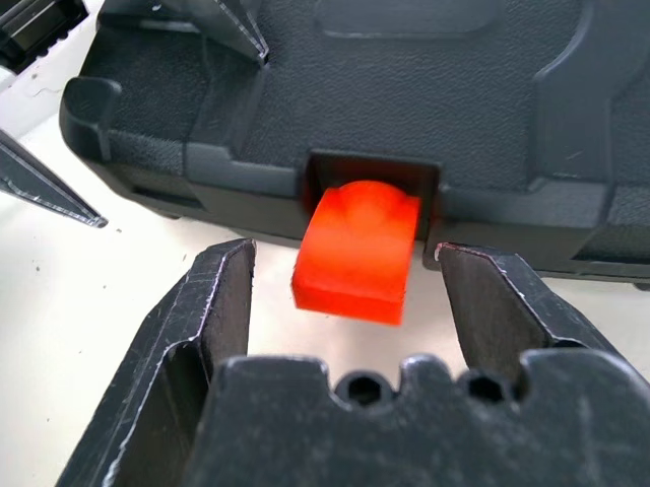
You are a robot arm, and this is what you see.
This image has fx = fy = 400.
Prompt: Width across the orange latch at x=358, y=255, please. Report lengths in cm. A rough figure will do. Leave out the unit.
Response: 3

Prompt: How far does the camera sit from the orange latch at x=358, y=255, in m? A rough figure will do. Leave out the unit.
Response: 0.10

